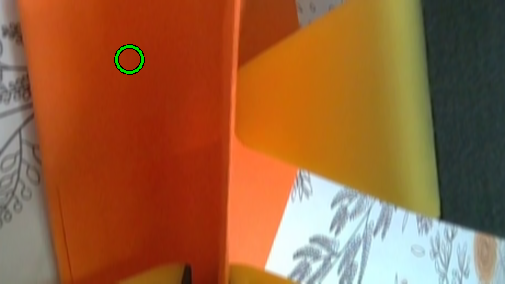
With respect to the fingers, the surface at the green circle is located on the left.
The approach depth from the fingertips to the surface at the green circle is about 0.9 inches.
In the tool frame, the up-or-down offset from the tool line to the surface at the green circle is 1.7 inches up.
